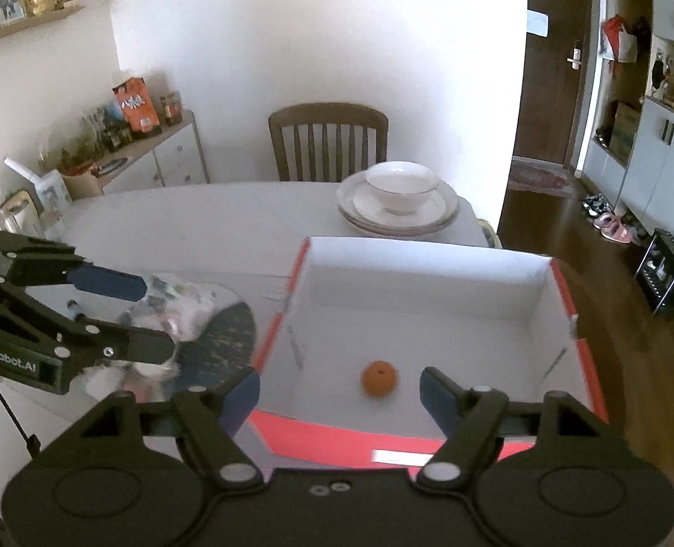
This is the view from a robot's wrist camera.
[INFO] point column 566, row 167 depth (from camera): 249.3 centimetres
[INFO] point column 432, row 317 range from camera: 41.2 centimetres
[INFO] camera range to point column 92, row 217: 73.0 centimetres
